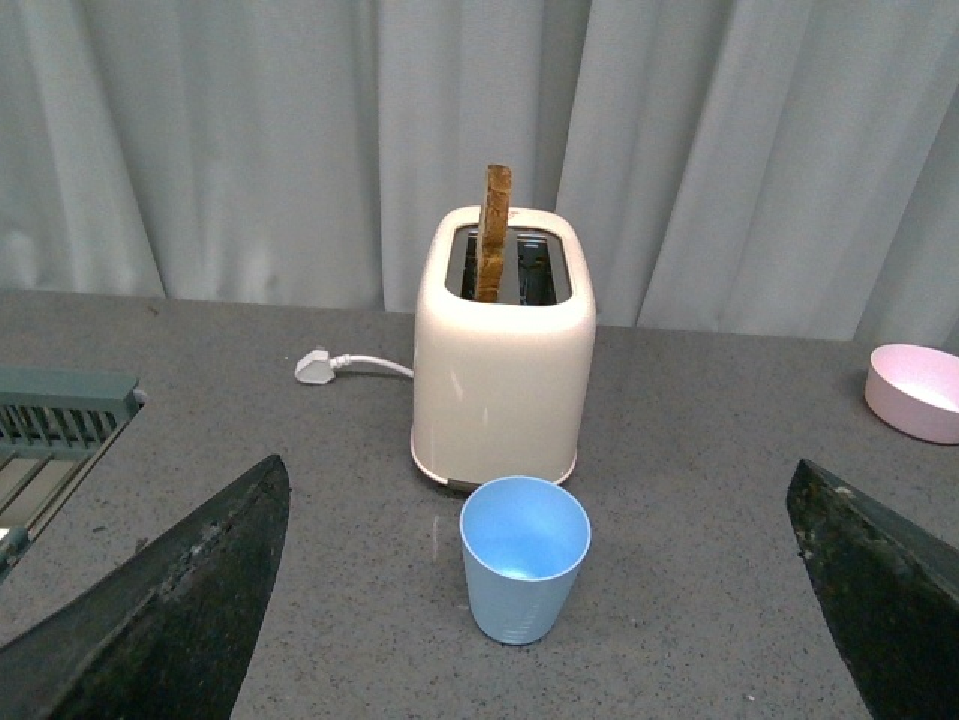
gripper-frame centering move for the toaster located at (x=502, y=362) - 1 centimeter to the right, then 13 centimeters down.
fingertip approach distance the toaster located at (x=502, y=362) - 27 centimeters.
